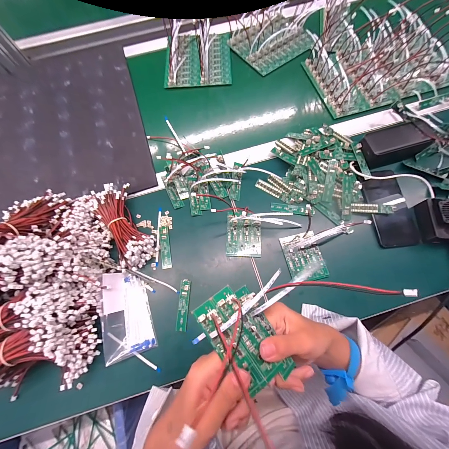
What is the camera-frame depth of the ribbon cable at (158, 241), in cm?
43.4
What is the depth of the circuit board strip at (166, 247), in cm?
42.5
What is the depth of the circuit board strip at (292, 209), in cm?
43.4
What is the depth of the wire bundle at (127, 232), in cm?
41.7
